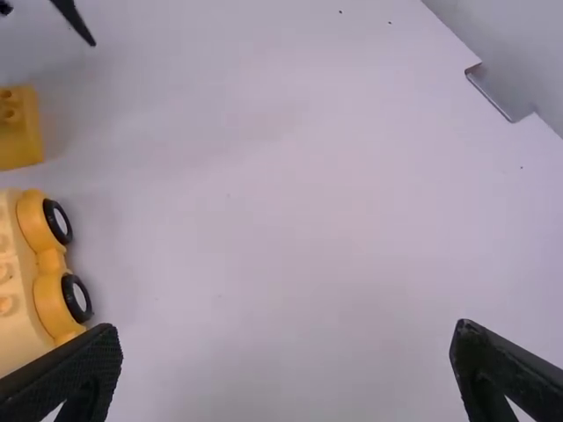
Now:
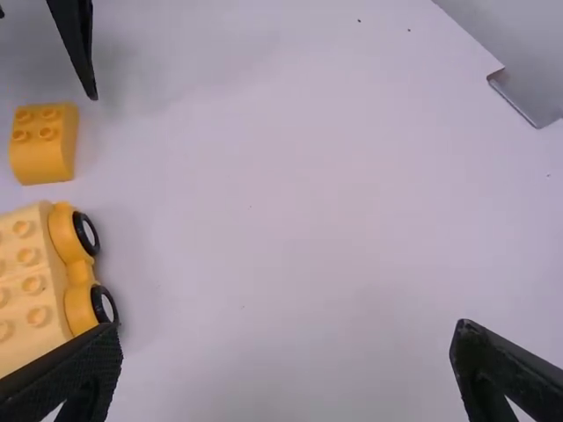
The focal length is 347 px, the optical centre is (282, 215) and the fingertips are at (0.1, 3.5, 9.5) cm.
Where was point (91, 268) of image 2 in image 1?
[62, 257]
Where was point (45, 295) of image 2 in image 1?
[12, 283]
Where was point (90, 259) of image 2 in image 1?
[61, 248]
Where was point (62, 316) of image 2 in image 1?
[30, 305]
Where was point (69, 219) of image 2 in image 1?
[40, 206]
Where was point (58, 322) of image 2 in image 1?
[26, 311]
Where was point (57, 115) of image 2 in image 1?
[19, 97]
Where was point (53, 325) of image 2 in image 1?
[20, 314]
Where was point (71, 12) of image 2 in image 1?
out of view
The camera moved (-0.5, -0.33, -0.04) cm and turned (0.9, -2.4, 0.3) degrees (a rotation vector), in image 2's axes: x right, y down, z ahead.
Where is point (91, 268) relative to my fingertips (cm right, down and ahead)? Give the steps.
Same point in image 1: (62, 257)
Lens distortion: small
With the camera's turn undone = (62, 257) rotated by (-0.9, 2.4, -0.3) degrees = (82, 263)
Parallax in x = 82 - 91 = -9 px, too small to triangulate
Depth ≈ 19.3 cm
Right of the camera ≈ -10.8 cm
Down from the camera ≈ 3.0 cm
From the fingertips = (right, down, depth) - fingertips = (-10.8, 3.0, 19.3) - (0.1, 3.5, 9.5) = (-10.9, -0.5, 9.8) cm
Would closing now pinch that exact spot? no
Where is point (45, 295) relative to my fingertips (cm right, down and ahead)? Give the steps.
Same point in image 1: (12, 283)
Lens distortion: small
With the camera's turn undone = (12, 283) rotated by (-0.9, 2.4, -0.3) degrees = (34, 288)
Parallax in x = 34 - 45 = -11 px
Pixels from centre = 34 - 282 = -248 px
Depth = (focal length × move right - pixels from centre × move ahead) / parallax = (347 × (-0.5) - (-248) × (-0.04)) / (-11) = (-173.5 - 9.92) / (-11) = -183.42 / (-11) = 16.7 cm
Right of the camera ≈ -11.6 cm
Down from the camera ≈ 3.9 cm
From the fingertips = (right, down, depth) - fingertips = (-11.6, 3.9, 16.7) - (0.1, 3.5, 9.5) = (-11.7, 0.4, 7.2) cm
Would closing now pinch that exact spot? no
